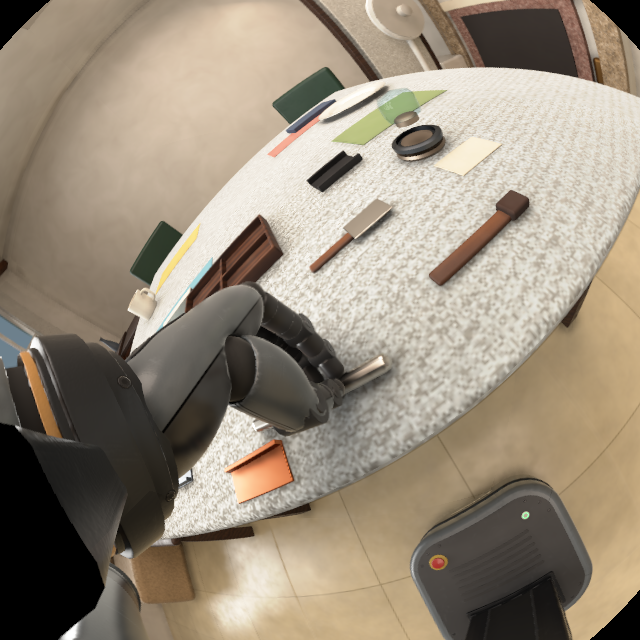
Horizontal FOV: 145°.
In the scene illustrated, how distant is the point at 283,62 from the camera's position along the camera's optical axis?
1598 millimetres

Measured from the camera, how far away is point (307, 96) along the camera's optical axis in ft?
4.062

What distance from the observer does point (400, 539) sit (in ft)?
2.025

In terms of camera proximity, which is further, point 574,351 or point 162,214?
point 162,214

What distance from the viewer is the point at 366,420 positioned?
0.549 ft

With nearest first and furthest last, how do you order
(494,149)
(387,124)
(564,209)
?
(564,209)
(494,149)
(387,124)

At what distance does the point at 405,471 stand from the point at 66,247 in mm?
3886

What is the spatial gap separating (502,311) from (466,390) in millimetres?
59

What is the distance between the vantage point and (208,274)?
48.0cm

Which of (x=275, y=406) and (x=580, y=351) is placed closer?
(x=275, y=406)

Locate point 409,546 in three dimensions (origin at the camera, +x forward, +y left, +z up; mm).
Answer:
(585, -310, -786)

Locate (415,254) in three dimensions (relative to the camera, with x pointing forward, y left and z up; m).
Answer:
(0.206, -0.084, 0.058)

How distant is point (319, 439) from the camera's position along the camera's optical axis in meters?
0.182

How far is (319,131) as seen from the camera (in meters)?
0.610

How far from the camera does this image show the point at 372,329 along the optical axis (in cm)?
20.0

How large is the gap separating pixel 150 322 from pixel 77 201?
8.754ft

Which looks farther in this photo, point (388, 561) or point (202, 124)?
point (202, 124)

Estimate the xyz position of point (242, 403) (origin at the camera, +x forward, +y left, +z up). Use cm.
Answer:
(8.5, 2.8, -3.0)

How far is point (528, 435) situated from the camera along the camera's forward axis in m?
0.548

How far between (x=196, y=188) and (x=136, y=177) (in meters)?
0.723

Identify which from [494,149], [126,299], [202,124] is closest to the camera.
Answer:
[494,149]

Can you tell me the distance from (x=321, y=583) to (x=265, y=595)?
0.409 meters

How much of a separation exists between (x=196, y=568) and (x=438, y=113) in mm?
2452
